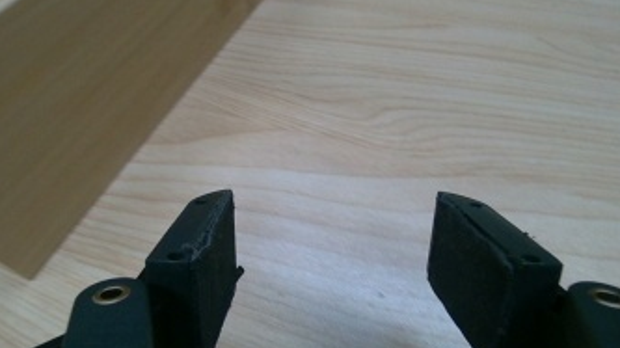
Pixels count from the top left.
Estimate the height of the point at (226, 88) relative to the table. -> Around 0.0cm.
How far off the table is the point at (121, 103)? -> Around 2.4cm.
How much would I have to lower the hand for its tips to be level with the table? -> Around 3.1cm.
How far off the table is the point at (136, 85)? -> Around 2.4cm.
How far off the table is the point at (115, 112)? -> Around 2.3cm.
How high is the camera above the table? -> Around 12.9cm.
